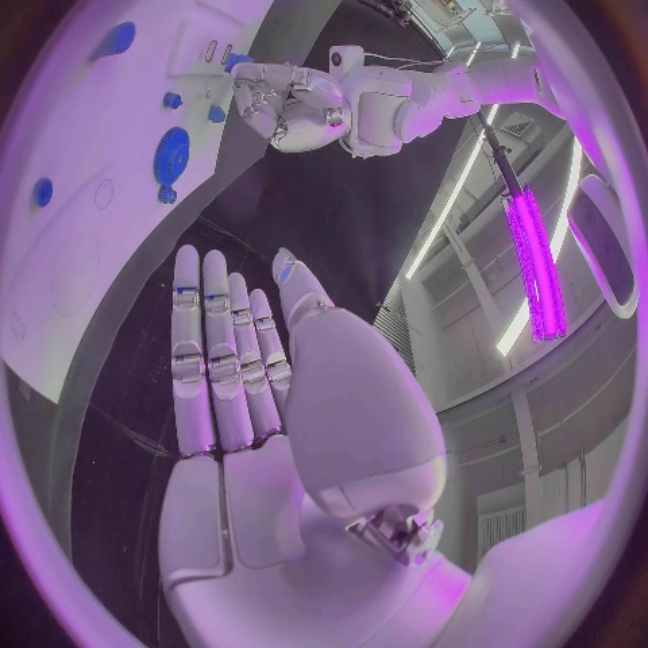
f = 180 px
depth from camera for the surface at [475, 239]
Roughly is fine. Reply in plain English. 7 feet or so.
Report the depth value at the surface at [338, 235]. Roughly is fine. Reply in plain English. Maybe 3 feet.
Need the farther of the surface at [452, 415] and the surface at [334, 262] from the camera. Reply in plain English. The surface at [452, 415], by depth.
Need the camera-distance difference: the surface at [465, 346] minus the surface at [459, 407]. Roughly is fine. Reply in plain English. Around 2 feet deeper.
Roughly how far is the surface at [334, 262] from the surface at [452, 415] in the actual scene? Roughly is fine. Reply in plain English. Straight line: 5 feet.
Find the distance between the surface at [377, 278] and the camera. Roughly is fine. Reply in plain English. It's 4 feet away.
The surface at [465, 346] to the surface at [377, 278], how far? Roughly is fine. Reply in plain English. I get 6 feet.
